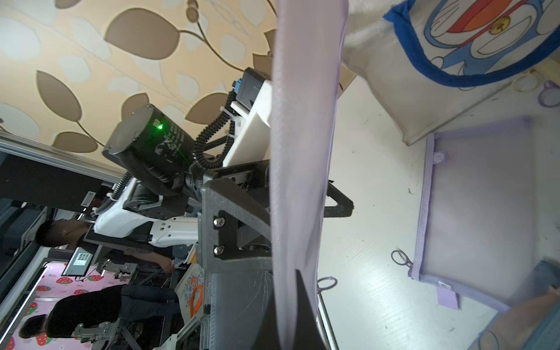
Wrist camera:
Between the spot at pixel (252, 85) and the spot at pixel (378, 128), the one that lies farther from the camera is the spot at pixel (378, 128).
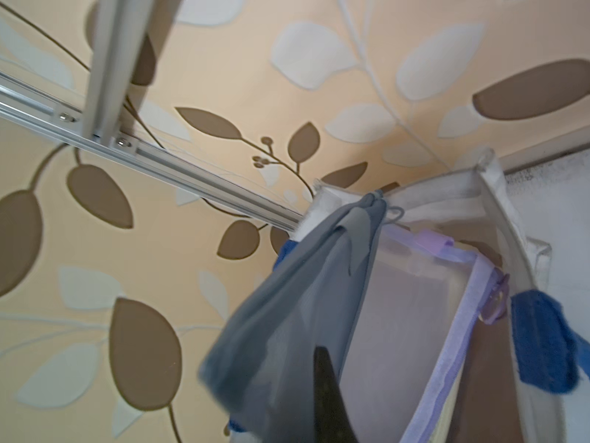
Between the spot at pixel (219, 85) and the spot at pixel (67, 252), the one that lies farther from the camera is the spot at pixel (67, 252).
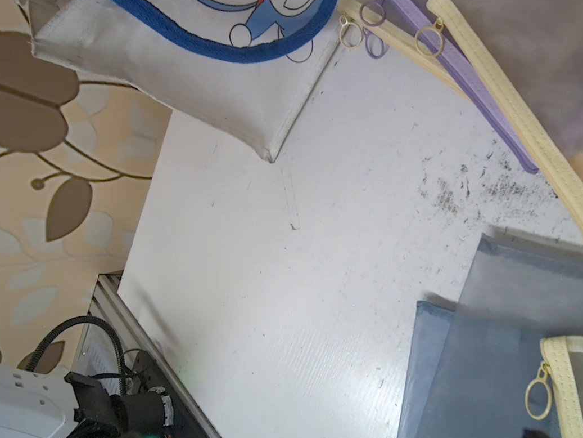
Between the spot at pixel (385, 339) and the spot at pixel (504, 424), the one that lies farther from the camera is the spot at pixel (385, 339).
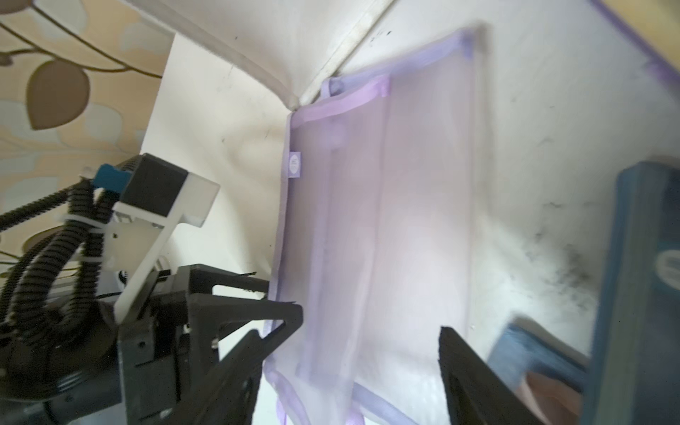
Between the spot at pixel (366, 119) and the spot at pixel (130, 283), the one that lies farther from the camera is the spot at pixel (366, 119).
